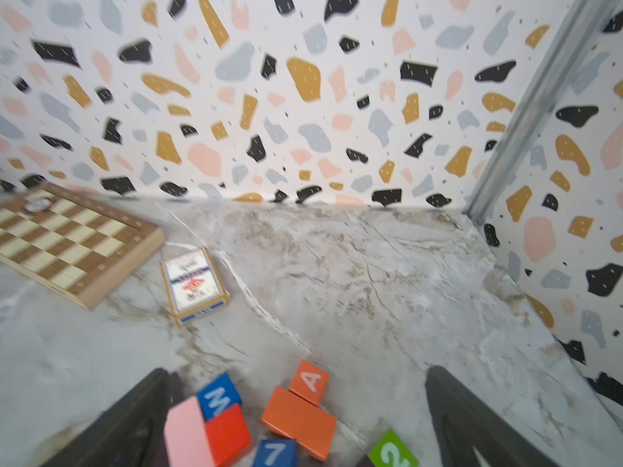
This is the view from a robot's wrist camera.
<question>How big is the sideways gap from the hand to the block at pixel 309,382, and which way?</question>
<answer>It comes to 0.3 inches right.</answer>
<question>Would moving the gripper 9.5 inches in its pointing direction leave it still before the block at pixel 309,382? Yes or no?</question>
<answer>No.</answer>
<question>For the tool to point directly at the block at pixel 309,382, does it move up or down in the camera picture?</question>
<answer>Nudge it down.</answer>
